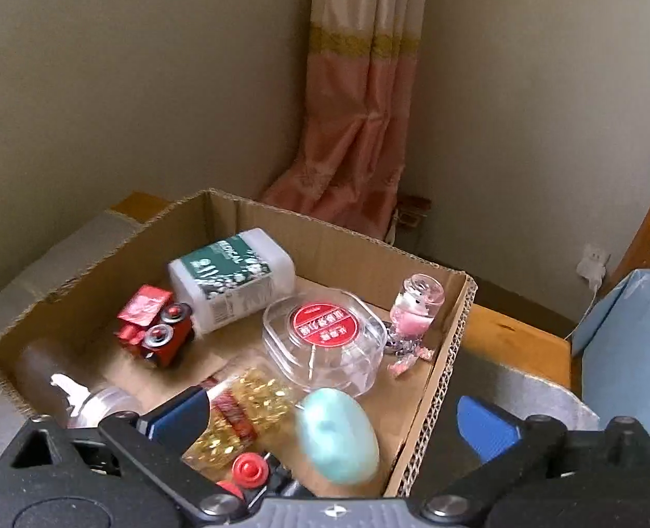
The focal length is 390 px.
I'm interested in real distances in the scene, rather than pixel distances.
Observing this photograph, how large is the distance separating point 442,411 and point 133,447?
24.3 cm

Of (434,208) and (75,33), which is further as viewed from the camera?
(434,208)

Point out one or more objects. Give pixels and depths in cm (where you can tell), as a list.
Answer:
- red lid label (325, 342): 23.2 cm
- green label (231, 280): 27.2 cm
- small pink-filled glass bottle (419, 308)

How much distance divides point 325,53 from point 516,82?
1.674 feet

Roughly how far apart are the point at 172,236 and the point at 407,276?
7.96 inches

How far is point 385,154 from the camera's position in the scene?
0.881 metres

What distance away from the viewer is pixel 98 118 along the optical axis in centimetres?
42.8

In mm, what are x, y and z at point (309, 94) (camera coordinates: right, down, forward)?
(-36, -383, 810)

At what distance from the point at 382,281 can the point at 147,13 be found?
18.95 inches

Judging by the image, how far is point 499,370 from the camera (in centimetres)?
29.6

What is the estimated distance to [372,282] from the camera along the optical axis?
1.036 ft

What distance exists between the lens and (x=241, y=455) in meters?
0.182

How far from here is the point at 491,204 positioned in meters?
1.053

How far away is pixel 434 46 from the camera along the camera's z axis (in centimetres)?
89.5

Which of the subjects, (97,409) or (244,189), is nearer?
(97,409)

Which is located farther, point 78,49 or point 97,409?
point 78,49

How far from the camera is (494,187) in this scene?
102.2 cm

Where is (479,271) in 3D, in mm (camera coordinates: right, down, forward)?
(500, 17, 1183)
